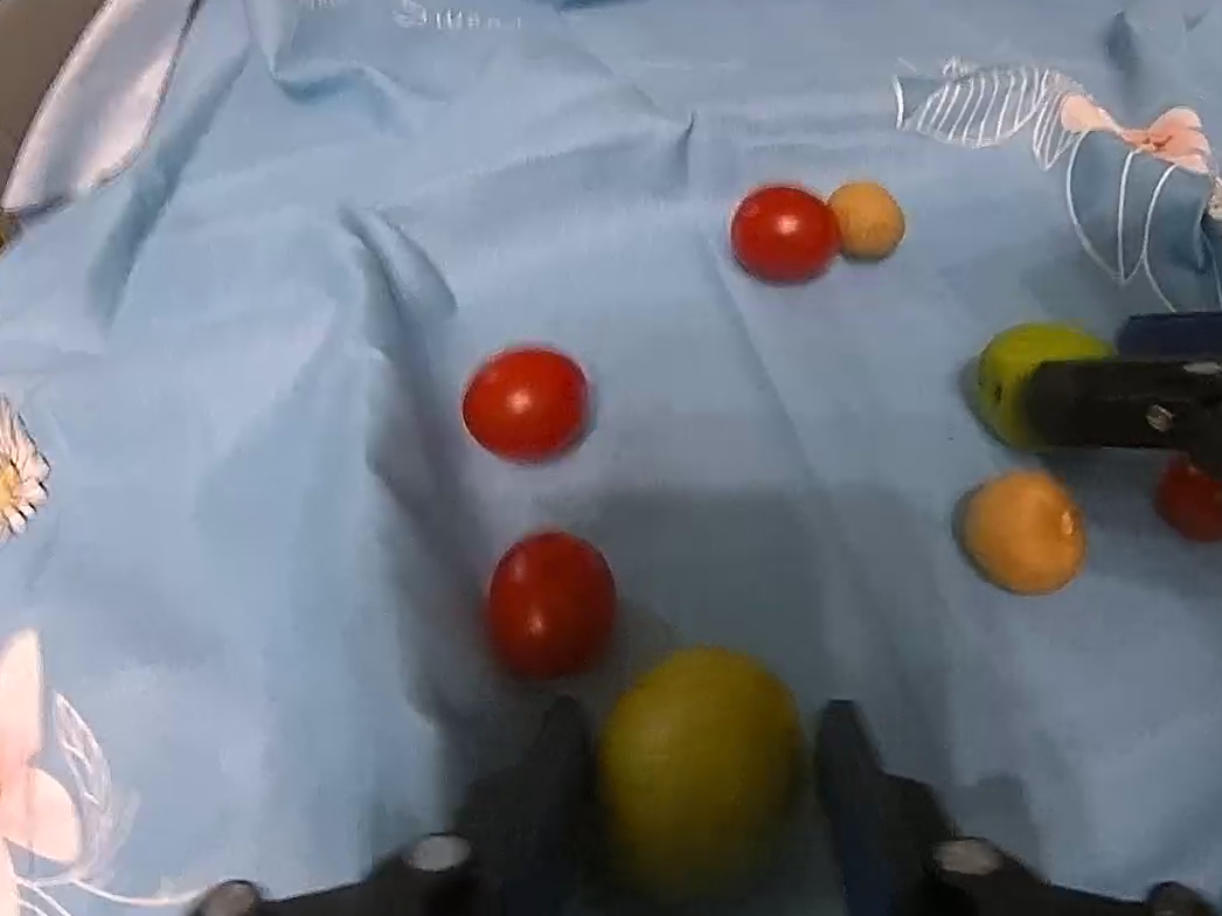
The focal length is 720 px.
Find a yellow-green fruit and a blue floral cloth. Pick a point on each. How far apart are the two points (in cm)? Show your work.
Yellow-green fruit: at (701, 770), depth ≈ 9.9 cm
Blue floral cloth: at (335, 159), depth ≈ 24.8 cm
Offset across the image ≈ 25.6 cm
Depth offset = 24.8 - 9.9 = 14.9 cm
Distance = √(offset across the image² + depth offset²) = √(25.6² + 14.9²) = 29.6 cm
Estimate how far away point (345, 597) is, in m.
0.121
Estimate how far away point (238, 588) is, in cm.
14.5
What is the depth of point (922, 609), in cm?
15.0
